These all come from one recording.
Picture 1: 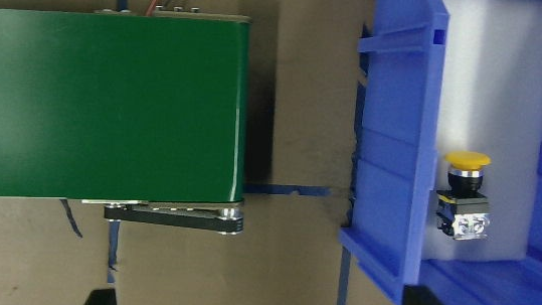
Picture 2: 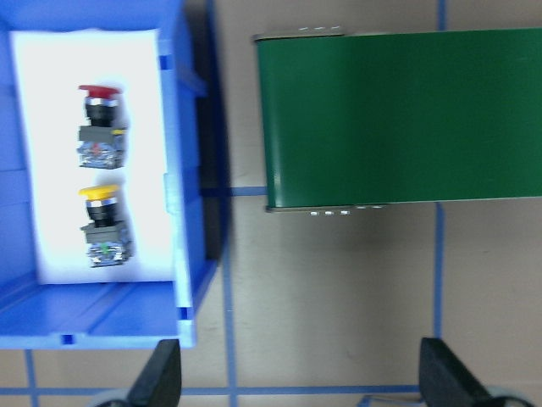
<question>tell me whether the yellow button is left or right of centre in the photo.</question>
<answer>left</answer>
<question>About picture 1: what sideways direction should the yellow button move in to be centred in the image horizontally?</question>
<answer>left</answer>
